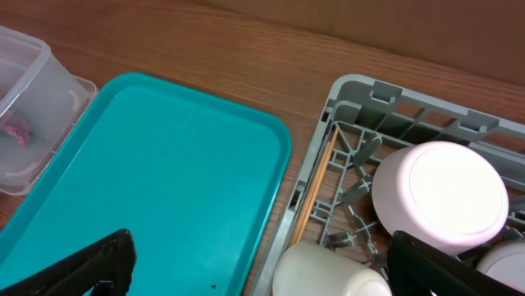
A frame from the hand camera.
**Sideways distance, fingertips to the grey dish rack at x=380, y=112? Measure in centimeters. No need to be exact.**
right 14 cm

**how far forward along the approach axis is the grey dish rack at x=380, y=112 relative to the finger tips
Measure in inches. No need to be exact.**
9 in

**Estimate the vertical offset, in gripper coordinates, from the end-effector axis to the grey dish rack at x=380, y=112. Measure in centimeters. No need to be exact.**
down 2 cm

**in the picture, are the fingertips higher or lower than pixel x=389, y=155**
lower

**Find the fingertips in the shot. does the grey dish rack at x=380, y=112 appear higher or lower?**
higher

